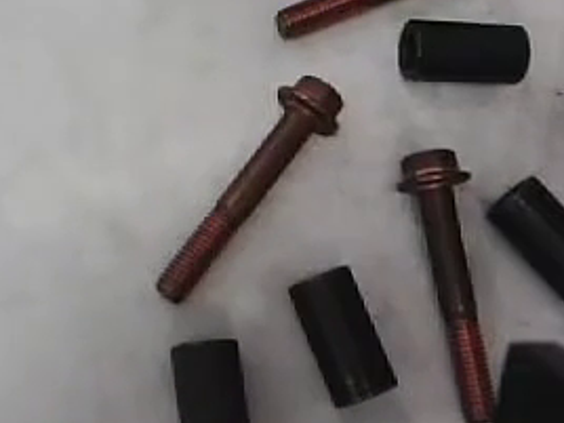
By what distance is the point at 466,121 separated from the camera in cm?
31.0

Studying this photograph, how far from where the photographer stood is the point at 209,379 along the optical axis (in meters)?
0.262

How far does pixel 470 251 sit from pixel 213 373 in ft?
0.280

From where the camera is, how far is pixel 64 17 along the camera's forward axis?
289 mm

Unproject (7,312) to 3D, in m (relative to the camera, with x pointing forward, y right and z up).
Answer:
(0.268, -0.071, -0.026)

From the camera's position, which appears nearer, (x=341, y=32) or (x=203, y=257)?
(x=203, y=257)

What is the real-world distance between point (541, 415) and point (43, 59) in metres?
0.209

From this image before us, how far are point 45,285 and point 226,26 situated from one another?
91 millimetres

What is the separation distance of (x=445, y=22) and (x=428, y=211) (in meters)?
0.056

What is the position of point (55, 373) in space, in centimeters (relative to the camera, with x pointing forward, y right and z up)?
(26.7, -5.8, -4.2)

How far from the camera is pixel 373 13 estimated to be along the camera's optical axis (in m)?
0.311

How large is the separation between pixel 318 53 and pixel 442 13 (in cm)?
4.2

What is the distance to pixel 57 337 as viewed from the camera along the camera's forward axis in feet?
0.884

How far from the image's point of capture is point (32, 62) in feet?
0.932

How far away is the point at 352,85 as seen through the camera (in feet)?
0.999

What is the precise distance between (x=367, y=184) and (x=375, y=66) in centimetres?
3.6

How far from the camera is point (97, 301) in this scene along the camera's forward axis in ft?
0.898

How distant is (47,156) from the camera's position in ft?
0.915

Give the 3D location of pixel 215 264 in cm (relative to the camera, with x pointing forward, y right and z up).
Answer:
(28.3, -1.8, -1.4)
